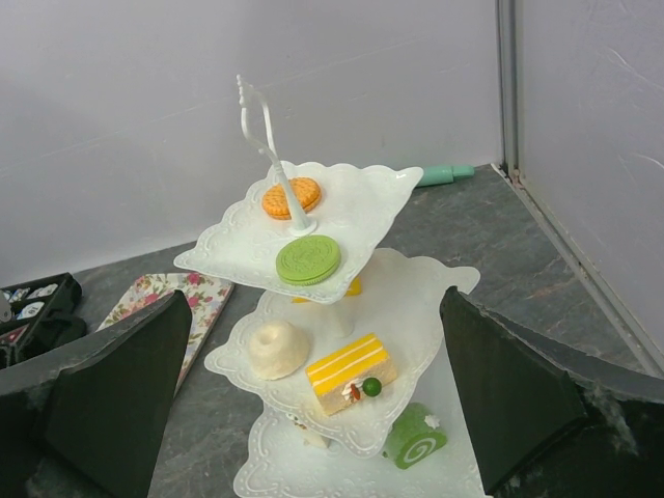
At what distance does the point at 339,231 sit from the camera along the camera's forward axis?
1.073 feet

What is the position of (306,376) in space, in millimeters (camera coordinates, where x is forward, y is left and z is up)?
(385, 22, -109)

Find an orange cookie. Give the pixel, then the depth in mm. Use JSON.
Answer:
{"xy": [306, 191], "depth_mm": 364}

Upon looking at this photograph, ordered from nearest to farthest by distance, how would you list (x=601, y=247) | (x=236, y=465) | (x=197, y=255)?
(x=197, y=255) → (x=236, y=465) → (x=601, y=247)

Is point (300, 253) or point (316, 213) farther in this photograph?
point (316, 213)

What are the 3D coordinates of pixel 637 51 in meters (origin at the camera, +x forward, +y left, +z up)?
(0.422, -0.283, 0.184)

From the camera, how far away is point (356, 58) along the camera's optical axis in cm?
71.4

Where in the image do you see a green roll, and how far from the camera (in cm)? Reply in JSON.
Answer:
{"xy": [413, 436], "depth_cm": 43.0}

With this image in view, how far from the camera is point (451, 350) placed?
142 mm

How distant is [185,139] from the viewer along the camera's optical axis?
0.78 meters

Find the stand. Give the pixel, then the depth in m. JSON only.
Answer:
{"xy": [380, 192], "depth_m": 0.343}

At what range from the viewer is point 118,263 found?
88.7 centimetres

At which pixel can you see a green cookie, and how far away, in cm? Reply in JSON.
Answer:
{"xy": [307, 259], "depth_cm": 30.1}

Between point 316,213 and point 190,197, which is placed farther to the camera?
point 190,197

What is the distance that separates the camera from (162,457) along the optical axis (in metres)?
0.52

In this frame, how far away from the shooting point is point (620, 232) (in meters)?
0.53

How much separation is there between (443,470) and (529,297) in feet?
0.80

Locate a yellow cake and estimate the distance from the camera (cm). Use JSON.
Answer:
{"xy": [349, 371], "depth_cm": 34.5}

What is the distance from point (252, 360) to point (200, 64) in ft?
1.72

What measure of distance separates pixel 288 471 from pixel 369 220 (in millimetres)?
288

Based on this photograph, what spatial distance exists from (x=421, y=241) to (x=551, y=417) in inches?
24.03

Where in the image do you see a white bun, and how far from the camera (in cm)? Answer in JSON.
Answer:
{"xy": [278, 348], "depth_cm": 38.4}

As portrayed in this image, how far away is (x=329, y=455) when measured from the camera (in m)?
0.46
